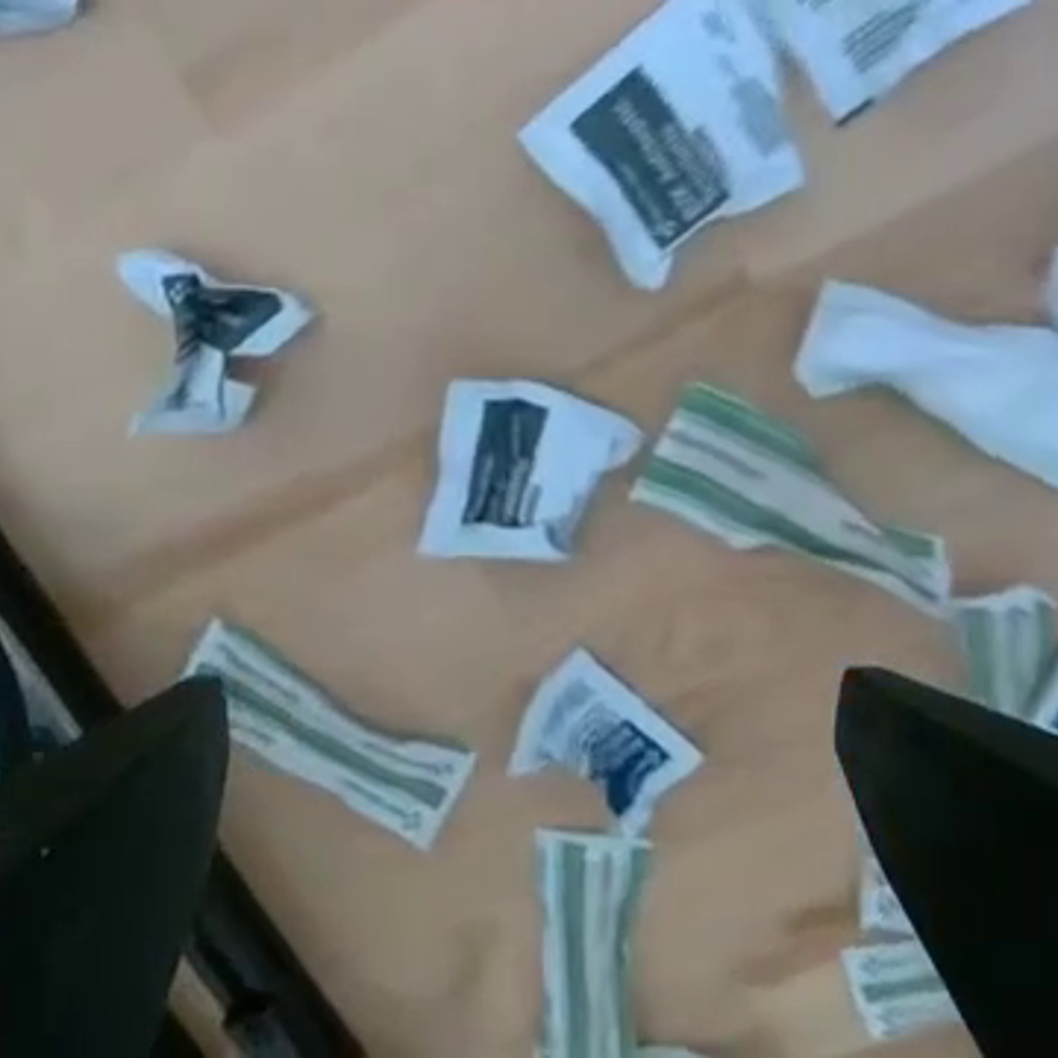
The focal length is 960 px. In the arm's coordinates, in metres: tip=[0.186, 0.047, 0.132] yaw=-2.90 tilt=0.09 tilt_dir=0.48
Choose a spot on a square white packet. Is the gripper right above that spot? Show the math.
Square white packet: at (518, 474)
Going straight down, the gripper lands at: (530, 409)
Offset right in the image: about -0.002 m
Offset up in the image: about -0.017 m
Image right, in the arm's axes = (cos(yaw), sin(yaw)) = (cos(-2.90), sin(-2.90)) = (-0.971, -0.239)
Image up, in the arm's axes = (-sin(yaw), cos(yaw)) = (0.239, -0.971)
Move = offset right * image right + offset up * image up = -0.002 * (-0.971, -0.239) + (-0.017) * (0.239, -0.971) = (-0.002, 0.017) m
New position = tip + move = (0.186, 0.047) + (-0.002, 0.017) = (0.184, 0.064) m
Distance to move = sqrt((-0.002)^2 + 0.017^2) = 0.017 m
Lined up (within 0.02 m)? 0.017 < 0.02, so yes
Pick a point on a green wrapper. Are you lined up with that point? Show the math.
Green wrapper: at (786, 509)
Going straight down, the gripper lands at: (530, 409)
Offset right in the image: about 0.066 m
Offset up in the image: about -0.025 m
Image right, in the arm's axes = (cos(yaw), sin(yaw)) = (cos(-2.90), sin(-2.90)) = (-0.971, -0.239)
Image up, in the arm's axes = (-sin(yaw), cos(yaw)) = (0.239, -0.971)
Move = offset right * image right + offset up * image up = 0.066 * (-0.971, -0.239) + (-0.025) * (0.239, -0.971) = (-0.070, 0.009) m
New position = tip + move = (0.186, 0.047) + (-0.070, 0.009) = (0.116, 0.056) m
Distance to move = sqrt((-0.070)^2 + 0.009^2) = 0.071 m
Lined up (within 0.02 m)? 0.071 >= 0.02, so no
